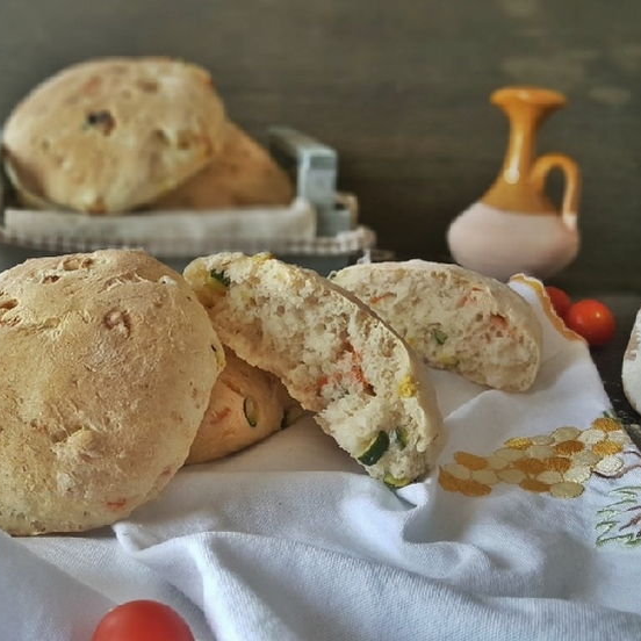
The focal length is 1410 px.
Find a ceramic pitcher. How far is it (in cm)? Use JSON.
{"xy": [520, 200], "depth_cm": 80.3}
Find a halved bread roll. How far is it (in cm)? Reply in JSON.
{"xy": [328, 358], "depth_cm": 51.9}
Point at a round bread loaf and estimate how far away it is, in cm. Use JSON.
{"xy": [53, 394], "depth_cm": 46.9}
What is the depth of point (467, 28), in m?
0.897
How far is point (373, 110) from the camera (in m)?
0.927
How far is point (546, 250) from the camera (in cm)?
79.0
